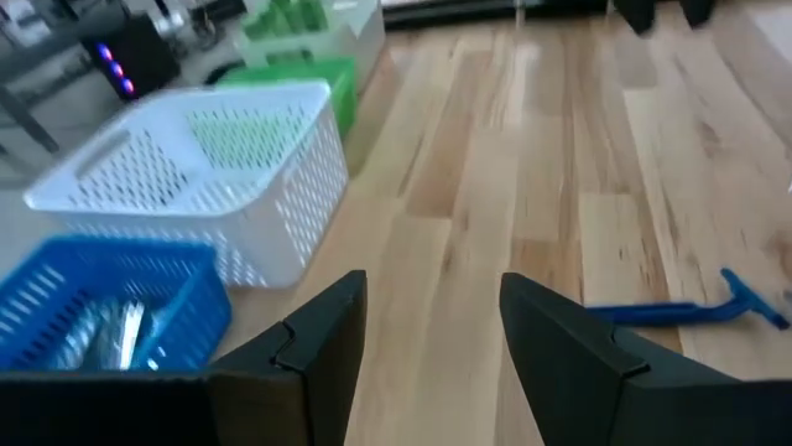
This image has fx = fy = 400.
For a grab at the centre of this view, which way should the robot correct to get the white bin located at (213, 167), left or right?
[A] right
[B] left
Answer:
[B]
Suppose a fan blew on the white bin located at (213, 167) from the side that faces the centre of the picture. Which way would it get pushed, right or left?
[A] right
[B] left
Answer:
[B]
